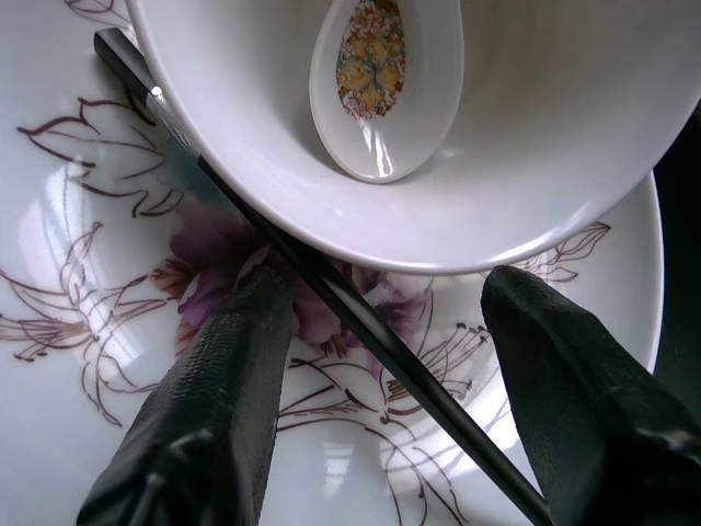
Q1. Compared with the surface at x=567, y=204, is the spoon at x=385, y=77 closer to the camera?
A1. no

Q2. Depth reading at the surface at x=611, y=163? Answer in cm. Tell me briefly.
A2. Along the camera's viewing axis, the surface at x=611, y=163 is 9.9 centimetres out.

Q3. Find the distance between the surface at x=15, y=320 and the camera. Answer in cm. Tell me briefly.
A3. In camera coordinates, the surface at x=15, y=320 has a depth of 9.5 centimetres.

Q4. How far apart are the spoon at x=385, y=77 and the surface at x=560, y=128 in real space, point to point? Answer in cm. Tell me briefly.
A4. Between the spoon at x=385, y=77 and the surface at x=560, y=128, the distance is 4.8 centimetres.

